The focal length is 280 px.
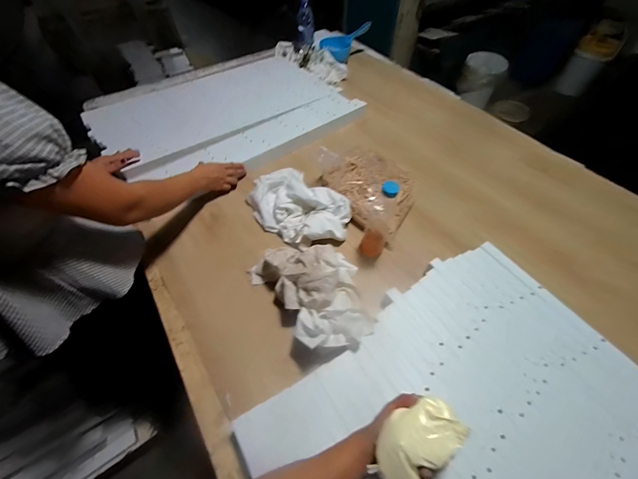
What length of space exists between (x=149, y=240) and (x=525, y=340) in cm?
85.9

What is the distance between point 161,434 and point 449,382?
1154 mm

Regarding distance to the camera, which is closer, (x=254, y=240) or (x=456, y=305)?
(x=456, y=305)

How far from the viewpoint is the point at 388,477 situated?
371 millimetres

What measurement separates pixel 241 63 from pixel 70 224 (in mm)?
1011

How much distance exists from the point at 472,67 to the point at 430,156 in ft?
5.959

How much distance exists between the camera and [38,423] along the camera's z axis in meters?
0.896

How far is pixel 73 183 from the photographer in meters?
0.426

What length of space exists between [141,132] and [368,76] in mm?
899

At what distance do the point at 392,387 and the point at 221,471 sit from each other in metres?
0.315

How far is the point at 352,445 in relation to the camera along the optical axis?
39.2 cm

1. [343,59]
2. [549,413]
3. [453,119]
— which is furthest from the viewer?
[343,59]

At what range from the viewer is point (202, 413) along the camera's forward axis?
512mm

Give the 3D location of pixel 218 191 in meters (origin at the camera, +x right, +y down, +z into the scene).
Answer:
(-0.290, -0.138, 0.817)

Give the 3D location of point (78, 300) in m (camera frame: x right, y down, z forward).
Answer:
(-0.473, 0.120, 0.556)

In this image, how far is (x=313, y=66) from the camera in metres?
1.148

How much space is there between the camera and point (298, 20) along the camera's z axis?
4.047 ft

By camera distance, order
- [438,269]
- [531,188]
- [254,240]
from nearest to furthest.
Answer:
[438,269] < [254,240] < [531,188]

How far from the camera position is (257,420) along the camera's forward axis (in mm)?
475

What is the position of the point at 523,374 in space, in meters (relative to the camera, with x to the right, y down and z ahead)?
(0.362, 0.239, 0.500)

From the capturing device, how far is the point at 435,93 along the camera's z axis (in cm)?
108.8

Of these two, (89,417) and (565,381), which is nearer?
(565,381)
